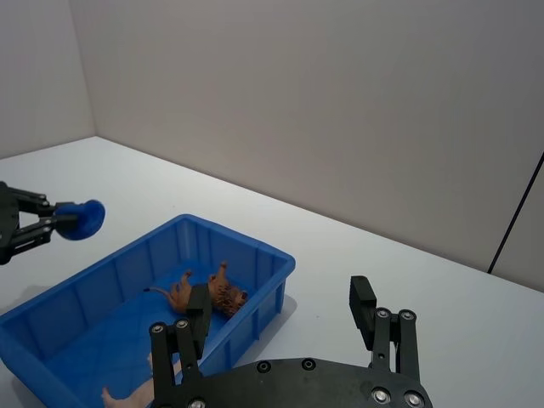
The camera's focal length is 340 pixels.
### Tell me the depth offset from the point at (x=247, y=313) to the point at (x=501, y=93). (Unit: centimeters) Just the number.
8.8

### Estimate the true distance between the point at (x=314, y=128) and the point at (x=36, y=99). (Unit: centimeters) Just the number.
67.8

### Between the point at (x=240, y=270) and the point at (x=117, y=20), which is nearer the lens?
point at (x=240, y=270)

### whether the point at (x=36, y=99) is farther from the viewer than the point at (x=461, y=359)
yes

### I'd like to know the distance between the point at (x=501, y=93) and the point at (x=117, y=20). (Unit: centimeters) Just the number.
72.8

